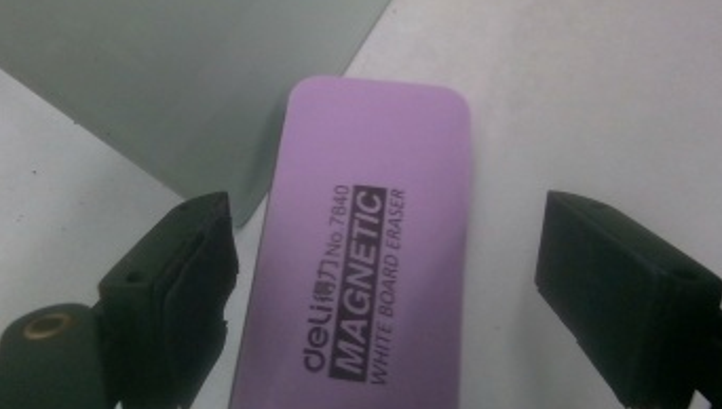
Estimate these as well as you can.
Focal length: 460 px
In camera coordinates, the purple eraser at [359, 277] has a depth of 10.8 cm.
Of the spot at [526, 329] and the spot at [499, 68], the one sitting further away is the spot at [499, 68].
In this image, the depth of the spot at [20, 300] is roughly 13.5 cm.
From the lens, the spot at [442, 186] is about 11.9 cm away.
